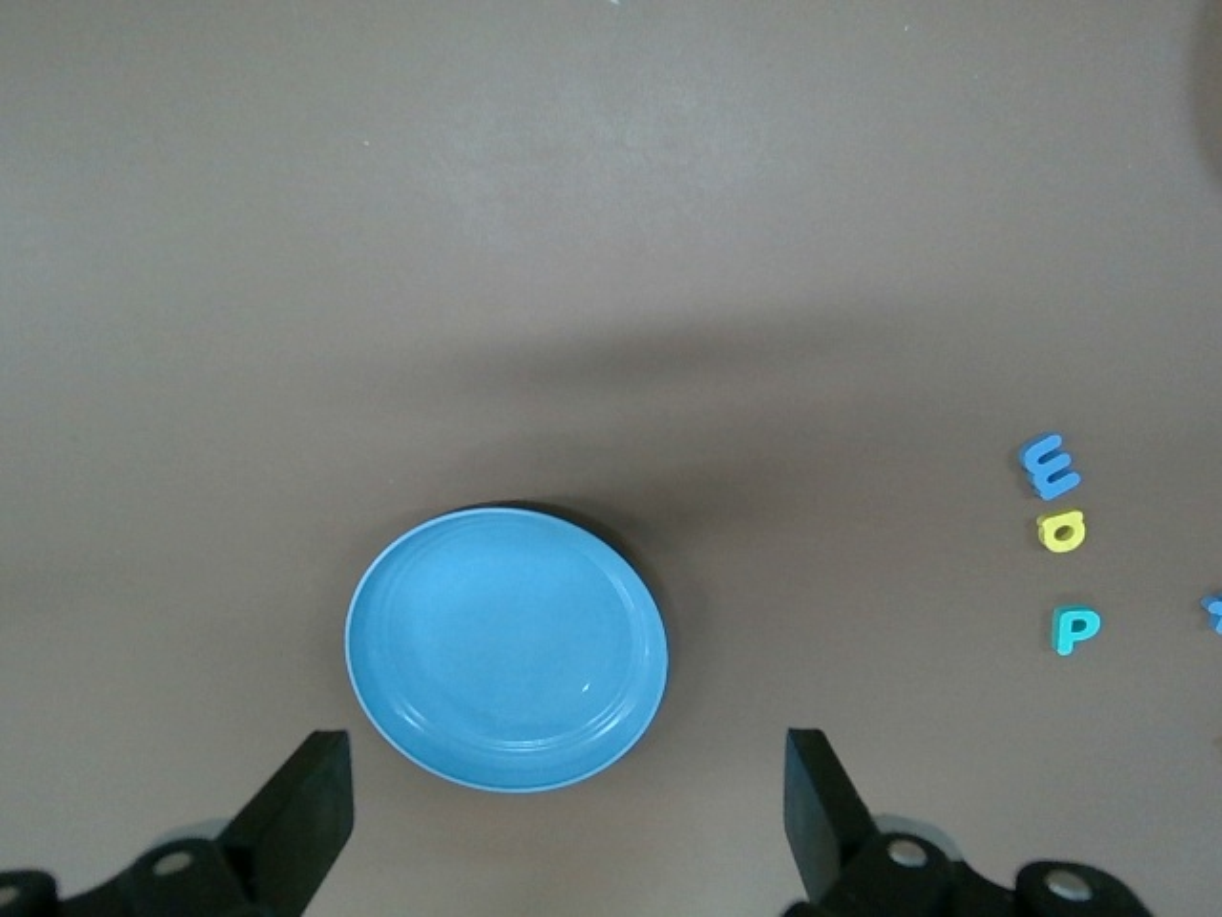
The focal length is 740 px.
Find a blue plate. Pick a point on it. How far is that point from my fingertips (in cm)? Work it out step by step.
Where the fingertips would meet: pixel (570, 746), depth ≈ 16.4 cm
Blue plate: pixel (506, 639), depth ≈ 47.0 cm
Forward = object depth − fingertip depth = 47.0 − 16.4 = 30.6 cm
Right of the fingertips ≈ -5.9 cm
Down from the fingertips ≈ 4.7 cm
Total distance = √(forward² + right² + down²) = √(30.6² + (-5.9)² + 4.7²) = 31.5 cm
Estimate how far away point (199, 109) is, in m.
0.39
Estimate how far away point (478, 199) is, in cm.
39.7
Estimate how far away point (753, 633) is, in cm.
47.1
